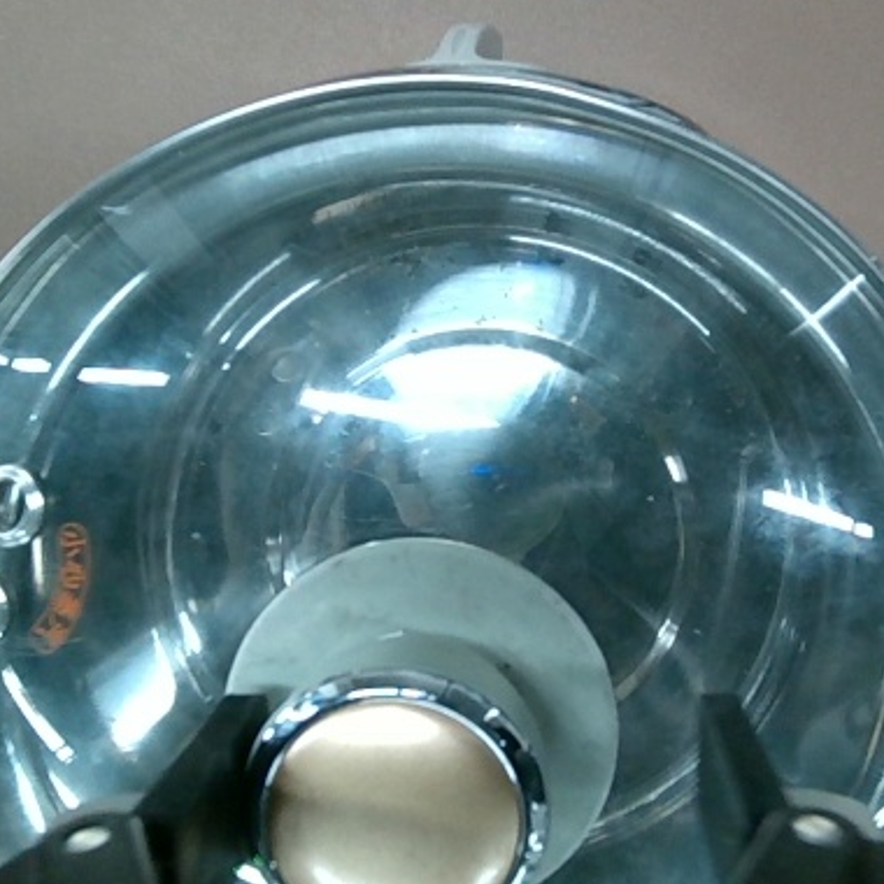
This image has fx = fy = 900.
How far apart sideways are the gripper tips and the tan knob seen at (401, 815), and in what direction (cm)? Tell me briefly.
Taken left-right from the claw, the tan knob seen at (401, 815) is located 1.0 cm left.
Work out how far the tan knob seen at (401, 815) is from the camera's viewpoint. Give it in cm. Tell me briefly.
Along the camera's viewing axis, the tan knob seen at (401, 815) is 12.9 cm out.
